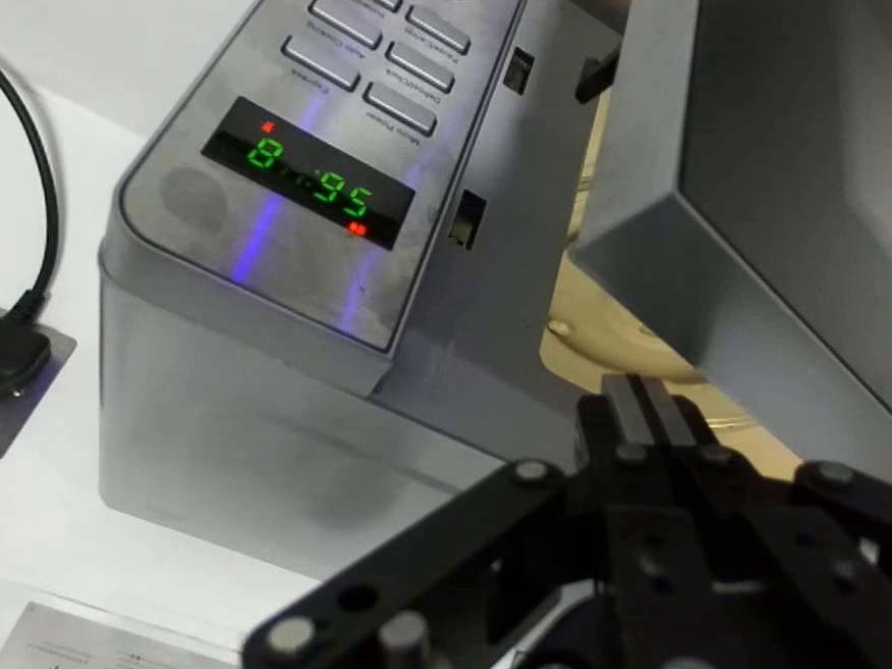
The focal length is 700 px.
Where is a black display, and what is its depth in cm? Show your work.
Pixel: (257, 144)
Edge pixels: (220, 124), (403, 222)
Span in the image = √((403 - 220)² + (222 - 124)²) = 208 px
Real span ≈ 5.5 cm
Depth = focal length × real span / span in the image = 700 × 5.5 / 208 = 18.5 cm
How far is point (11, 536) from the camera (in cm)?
38.8
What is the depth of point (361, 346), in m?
0.182
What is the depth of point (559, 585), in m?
0.122
